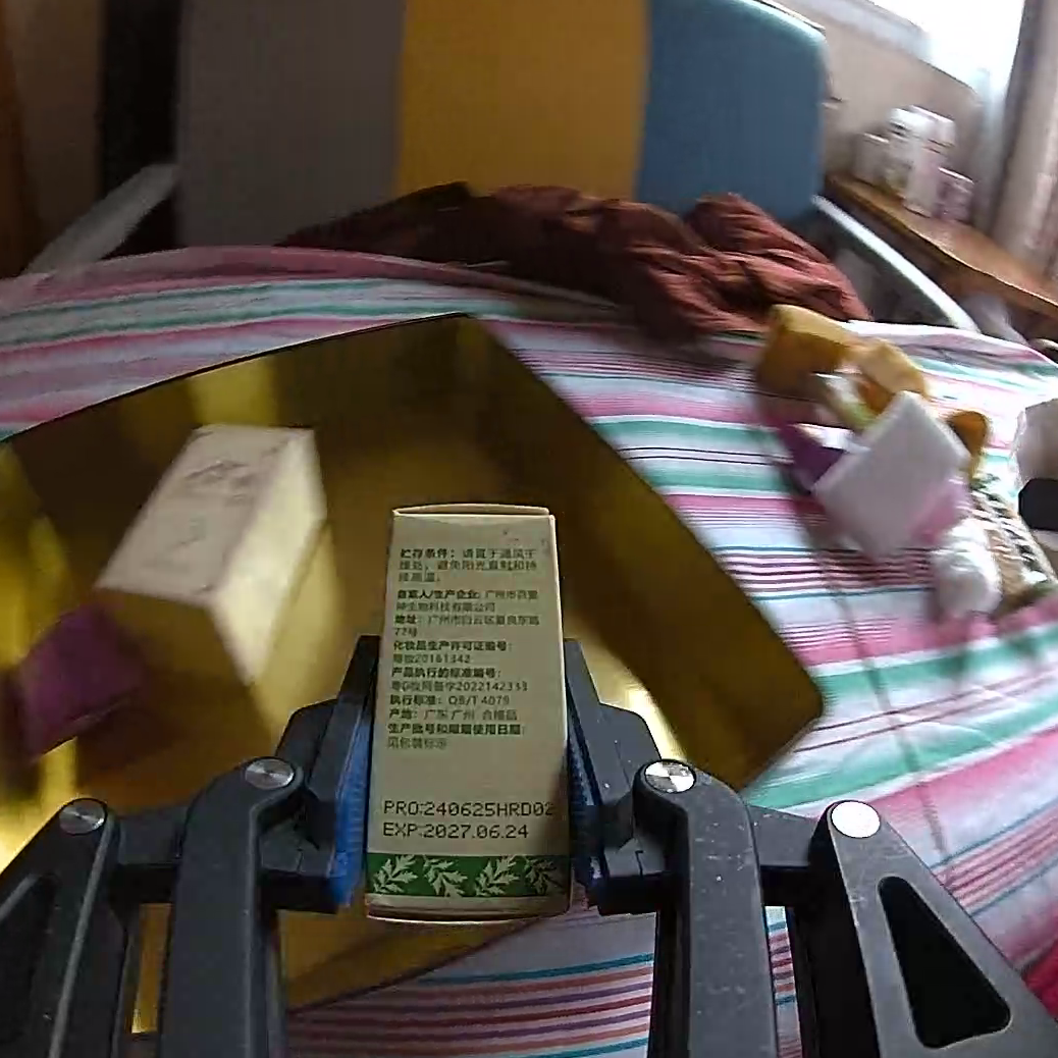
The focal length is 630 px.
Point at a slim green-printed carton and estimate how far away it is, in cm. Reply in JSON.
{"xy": [467, 694], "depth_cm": 9.7}
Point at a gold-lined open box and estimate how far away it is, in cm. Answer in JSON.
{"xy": [663, 519], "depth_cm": 24.2}
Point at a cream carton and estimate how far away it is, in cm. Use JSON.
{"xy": [223, 541], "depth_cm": 21.4}
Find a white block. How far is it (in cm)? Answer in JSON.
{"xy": [889, 483], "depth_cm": 28.8}
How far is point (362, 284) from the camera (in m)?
0.48
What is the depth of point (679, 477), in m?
0.33
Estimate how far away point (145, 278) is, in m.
0.49
